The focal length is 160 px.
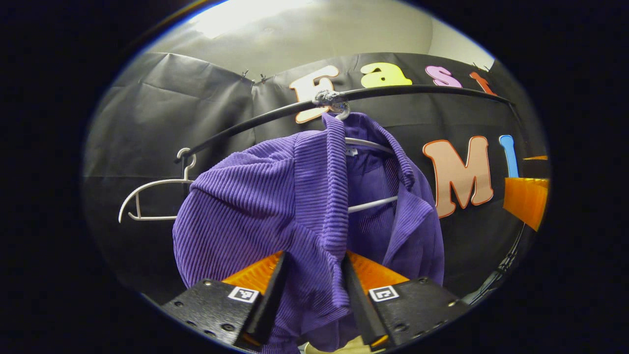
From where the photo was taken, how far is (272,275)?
8.3 cm

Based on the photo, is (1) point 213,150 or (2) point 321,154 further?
(1) point 213,150

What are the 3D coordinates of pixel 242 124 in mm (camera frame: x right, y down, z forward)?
(-122, -105, 235)

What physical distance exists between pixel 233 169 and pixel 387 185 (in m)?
0.187

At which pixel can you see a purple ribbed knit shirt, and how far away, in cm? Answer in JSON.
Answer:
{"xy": [275, 196], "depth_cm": 12.4}

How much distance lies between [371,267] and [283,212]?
85mm

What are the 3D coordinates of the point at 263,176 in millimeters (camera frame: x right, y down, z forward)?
(-41, -2, 122)

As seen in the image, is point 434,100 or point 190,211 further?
point 434,100

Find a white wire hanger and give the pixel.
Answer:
(366, 204)

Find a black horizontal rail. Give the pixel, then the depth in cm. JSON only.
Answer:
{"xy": [403, 91], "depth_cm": 16.7}

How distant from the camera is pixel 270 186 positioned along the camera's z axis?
0.124 m

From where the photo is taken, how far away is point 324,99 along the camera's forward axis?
0.629ft

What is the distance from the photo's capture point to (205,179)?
0.113 metres

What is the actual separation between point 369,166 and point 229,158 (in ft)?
0.563

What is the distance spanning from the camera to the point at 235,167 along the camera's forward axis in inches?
4.70

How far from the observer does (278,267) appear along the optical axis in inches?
3.68

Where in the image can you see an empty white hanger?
(147,196)

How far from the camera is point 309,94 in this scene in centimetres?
64.2

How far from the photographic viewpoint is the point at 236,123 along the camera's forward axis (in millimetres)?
649

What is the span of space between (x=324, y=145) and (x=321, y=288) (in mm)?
139

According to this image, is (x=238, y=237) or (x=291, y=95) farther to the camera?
(x=291, y=95)
